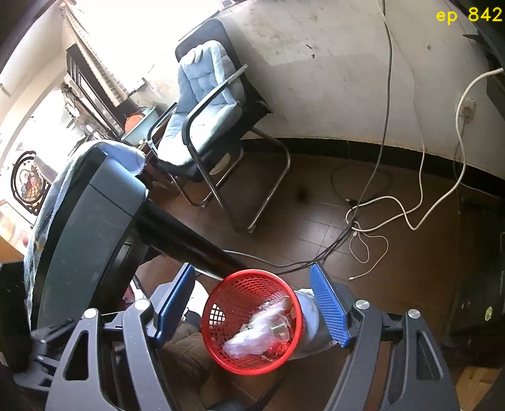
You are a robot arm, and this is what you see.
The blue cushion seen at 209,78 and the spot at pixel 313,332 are 40.2 in apart.
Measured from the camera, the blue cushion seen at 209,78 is 27.7 in away.
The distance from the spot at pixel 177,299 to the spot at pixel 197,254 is 10.6 in.
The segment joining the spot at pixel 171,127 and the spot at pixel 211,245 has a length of 34.8 in.
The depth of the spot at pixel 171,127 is 37.1 in.
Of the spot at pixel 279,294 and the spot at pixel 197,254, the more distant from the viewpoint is the spot at pixel 279,294.
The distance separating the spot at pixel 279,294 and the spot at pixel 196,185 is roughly 47.4 in.
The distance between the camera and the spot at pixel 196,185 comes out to 56.1 in.
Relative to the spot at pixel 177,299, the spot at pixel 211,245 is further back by 11.4 in.
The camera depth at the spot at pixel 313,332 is 15.7 in.
